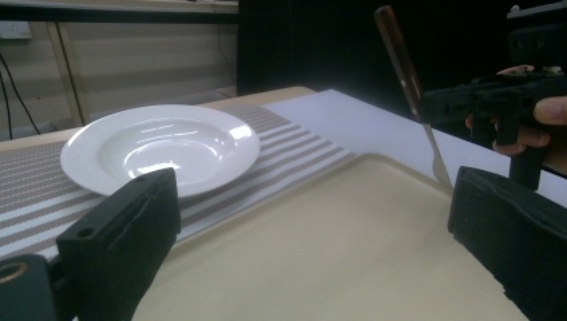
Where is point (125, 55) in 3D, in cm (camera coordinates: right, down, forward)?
(-76.4, -50.7, 138.8)

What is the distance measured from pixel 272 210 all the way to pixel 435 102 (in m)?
0.183

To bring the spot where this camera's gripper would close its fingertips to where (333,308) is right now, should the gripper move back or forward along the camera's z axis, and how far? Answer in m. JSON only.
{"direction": "forward", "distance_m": 0.110}

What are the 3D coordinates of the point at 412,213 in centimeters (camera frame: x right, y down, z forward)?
(14.7, 6.0, 33.1)

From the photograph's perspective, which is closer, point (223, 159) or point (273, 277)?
point (273, 277)

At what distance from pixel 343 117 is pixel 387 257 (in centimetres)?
33.8

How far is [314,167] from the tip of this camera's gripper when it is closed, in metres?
0.286

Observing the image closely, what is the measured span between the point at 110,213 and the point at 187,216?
0.786ft

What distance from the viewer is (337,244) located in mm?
280

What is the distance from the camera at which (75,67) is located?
1.268 metres

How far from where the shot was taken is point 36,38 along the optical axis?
3.715 ft

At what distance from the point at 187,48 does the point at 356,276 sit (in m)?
1.641

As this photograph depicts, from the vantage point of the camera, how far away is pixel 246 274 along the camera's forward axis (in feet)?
0.786

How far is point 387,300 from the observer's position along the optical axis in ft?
0.769

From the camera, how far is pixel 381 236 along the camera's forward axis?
11.60 inches

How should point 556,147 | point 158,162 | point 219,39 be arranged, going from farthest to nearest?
1. point 219,39
2. point 158,162
3. point 556,147

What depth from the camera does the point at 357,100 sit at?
651 mm

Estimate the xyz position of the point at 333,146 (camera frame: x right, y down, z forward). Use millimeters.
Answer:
(78, -22, 456)

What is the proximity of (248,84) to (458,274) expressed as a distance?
1.644 metres

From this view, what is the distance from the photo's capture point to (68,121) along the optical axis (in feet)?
4.379

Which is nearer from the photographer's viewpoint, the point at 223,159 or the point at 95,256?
the point at 95,256

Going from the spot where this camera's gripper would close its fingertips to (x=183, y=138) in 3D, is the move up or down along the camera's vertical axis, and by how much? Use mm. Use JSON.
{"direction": "up", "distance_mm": 39}

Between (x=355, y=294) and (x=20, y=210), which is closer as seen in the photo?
(x=355, y=294)

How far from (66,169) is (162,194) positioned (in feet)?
0.866

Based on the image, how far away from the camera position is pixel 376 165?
0.411 meters

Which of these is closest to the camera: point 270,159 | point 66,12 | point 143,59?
point 270,159

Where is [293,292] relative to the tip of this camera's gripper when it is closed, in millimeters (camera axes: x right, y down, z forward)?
(-2, 98, 118)
